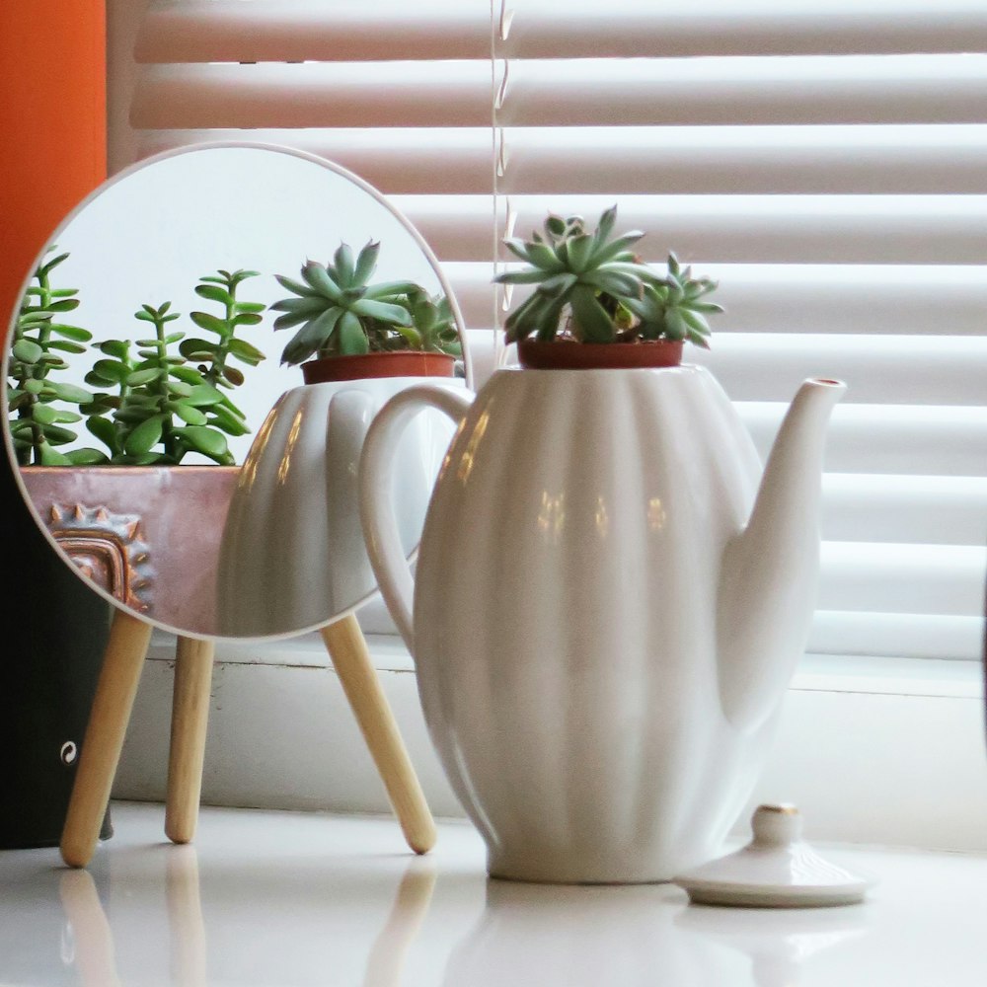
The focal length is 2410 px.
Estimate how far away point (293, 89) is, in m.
1.20
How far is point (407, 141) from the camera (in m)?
1.19
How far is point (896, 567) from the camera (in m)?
1.14
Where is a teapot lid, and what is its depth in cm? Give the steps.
Position in the image: (775, 871)
Edge pixels: (674, 878), (872, 878)
Size in pixels = 872 - 674 = 198 px
Real size ≈ 7.7 cm
Depth = focal length * real size / size in pixels = 2410 * 7.7 / 198 = 93.7 cm
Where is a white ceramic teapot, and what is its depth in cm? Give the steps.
Position in the image: (601, 610)
Edge pixels: (593, 878), (613, 373)
Size in pixels = sqrt((613 - 593)^2 + (878 - 373)^2) = 505 px
Real size ≈ 19.9 cm
Depth = focal length * real size / size in pixels = 2410 * 19.9 / 505 = 95.0 cm
